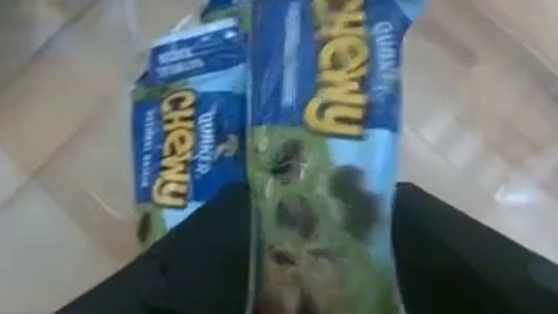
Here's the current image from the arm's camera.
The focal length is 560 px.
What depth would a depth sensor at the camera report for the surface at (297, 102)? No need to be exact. Around 9 cm.
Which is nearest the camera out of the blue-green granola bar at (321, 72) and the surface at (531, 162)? The blue-green granola bar at (321, 72) is in front.
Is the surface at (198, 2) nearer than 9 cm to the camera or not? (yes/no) no
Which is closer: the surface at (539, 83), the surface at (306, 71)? Pretty sure it's the surface at (306, 71).
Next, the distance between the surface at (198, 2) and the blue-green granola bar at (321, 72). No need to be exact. Just about 10 cm.
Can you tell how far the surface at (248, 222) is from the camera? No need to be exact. Depth: 9 cm.
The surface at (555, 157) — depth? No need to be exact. Roughly 19 cm from the viewpoint.
